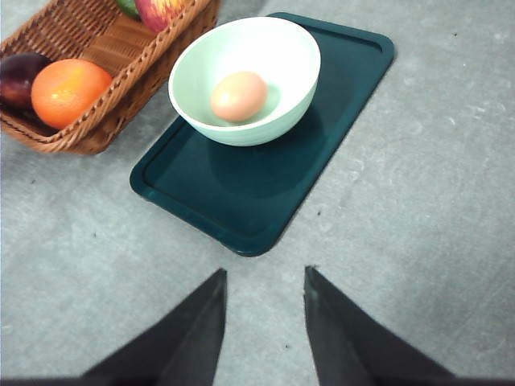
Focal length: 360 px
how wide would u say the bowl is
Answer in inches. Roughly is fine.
5
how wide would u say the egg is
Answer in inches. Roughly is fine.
2
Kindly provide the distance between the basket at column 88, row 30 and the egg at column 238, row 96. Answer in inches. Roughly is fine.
11
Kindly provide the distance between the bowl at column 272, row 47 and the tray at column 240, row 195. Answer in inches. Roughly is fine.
6
